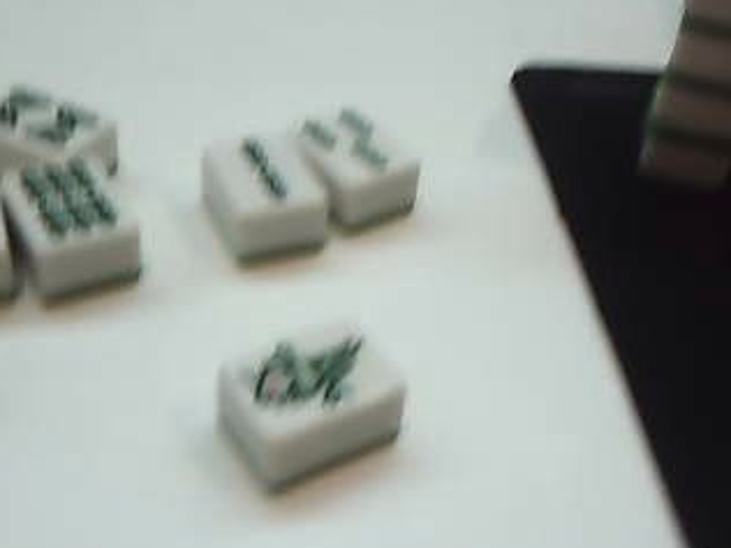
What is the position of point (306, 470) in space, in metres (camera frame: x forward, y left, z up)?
(0.284, 0.016, -0.053)

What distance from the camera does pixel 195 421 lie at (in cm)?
30.0

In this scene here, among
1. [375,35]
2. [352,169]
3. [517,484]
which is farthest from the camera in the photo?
[375,35]

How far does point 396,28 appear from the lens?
0.50 metres

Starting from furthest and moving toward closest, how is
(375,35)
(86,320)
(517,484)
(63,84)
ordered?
(375,35), (63,84), (86,320), (517,484)

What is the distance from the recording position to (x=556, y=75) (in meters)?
0.47

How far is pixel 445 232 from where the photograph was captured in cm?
38.0

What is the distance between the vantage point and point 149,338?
324mm

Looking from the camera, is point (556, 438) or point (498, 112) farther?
point (498, 112)

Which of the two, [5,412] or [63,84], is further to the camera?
[63,84]

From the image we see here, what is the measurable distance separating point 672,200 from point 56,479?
9.85 inches

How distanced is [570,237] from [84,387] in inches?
7.06

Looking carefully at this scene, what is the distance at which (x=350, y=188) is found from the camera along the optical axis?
0.36 meters

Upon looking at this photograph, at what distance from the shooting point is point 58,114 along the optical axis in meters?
0.38

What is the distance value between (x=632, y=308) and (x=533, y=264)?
0.125 ft

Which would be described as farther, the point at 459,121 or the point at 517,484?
the point at 459,121

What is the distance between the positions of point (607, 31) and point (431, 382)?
273 millimetres

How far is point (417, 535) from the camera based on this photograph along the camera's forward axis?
10.89 inches

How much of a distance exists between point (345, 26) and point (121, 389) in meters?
0.25

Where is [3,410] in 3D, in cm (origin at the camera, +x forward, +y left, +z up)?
(29.7, 10.1, -3.8)

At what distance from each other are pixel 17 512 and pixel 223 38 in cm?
27.1

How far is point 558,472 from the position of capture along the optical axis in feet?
0.97

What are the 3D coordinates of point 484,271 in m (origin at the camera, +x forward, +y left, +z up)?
(0.364, -0.041, 0.001)
